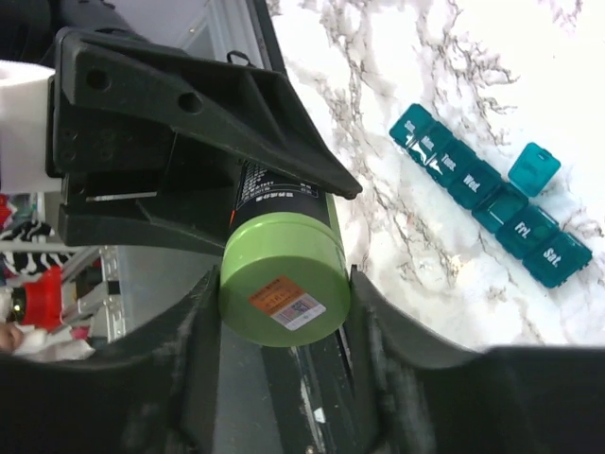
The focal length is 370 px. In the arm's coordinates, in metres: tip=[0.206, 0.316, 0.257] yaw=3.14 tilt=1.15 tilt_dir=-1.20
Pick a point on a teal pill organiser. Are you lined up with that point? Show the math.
Teal pill organiser: at (482, 184)
Going straight down, the gripper lands at: (469, 279)
Gap right in the image ~ 0.024 m
Gap up in the image ~ 0.078 m
Image right, in the arm's axes = (cos(yaw), sin(yaw)) = (cos(3.14), sin(3.14)) = (-1.000, 0.002)
Image up, in the arm's axes = (-sin(yaw), cos(yaw)) = (-0.002, -1.000)
Move = gap right * image right + gap up * image up = 0.024 * (-1.000, 0.002) + 0.078 * (-0.002, -1.000) = (-0.024, -0.078) m
New position = tip + move = (0.206, 0.316) + (-0.024, -0.078) = (0.182, 0.238) m
Distance to move = sqrt((-0.024)**2 + (-0.078)**2) = 0.082 m
Lined up (within 0.02 m)? 0.082 >= 0.02, so no
